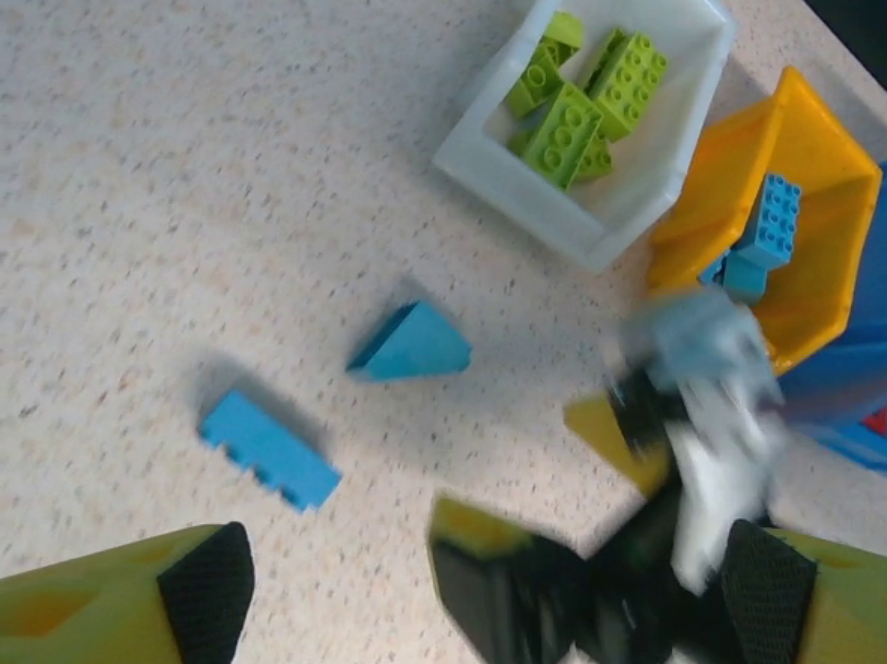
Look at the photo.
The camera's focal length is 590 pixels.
If only the left half of the picture were kept, would the lime green brick at (596, 162) be cropped out? yes
Of the two upright gridlines in a rule-of-thirds overlay, which one, right or left, is closer to the lime green brick at (596, 162)? right
Which side edge of the image, left or right, would the white container at (593, 221) reach first if pushed sideways along the shortest route out? right
